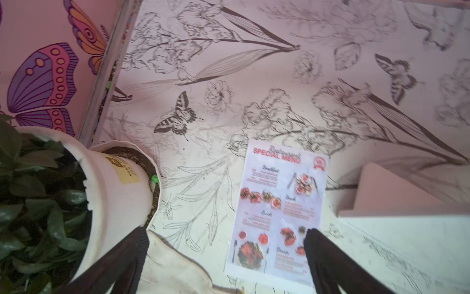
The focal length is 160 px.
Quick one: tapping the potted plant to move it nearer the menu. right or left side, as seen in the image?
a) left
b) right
a
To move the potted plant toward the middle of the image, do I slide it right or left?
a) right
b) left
a
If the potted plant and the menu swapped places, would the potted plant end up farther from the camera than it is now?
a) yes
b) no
a
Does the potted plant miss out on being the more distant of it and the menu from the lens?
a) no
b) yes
b
